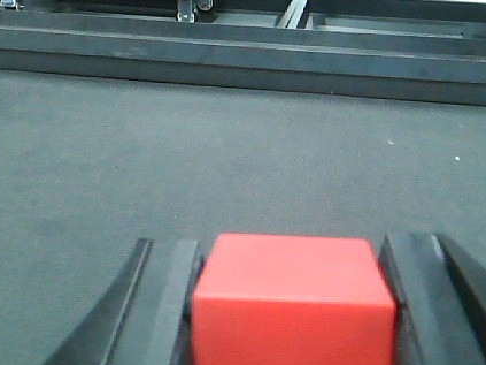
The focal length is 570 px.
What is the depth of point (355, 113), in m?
0.91
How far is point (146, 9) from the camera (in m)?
1.77
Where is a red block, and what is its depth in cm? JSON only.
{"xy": [293, 311], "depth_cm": 8.9}
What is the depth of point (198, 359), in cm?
9.1
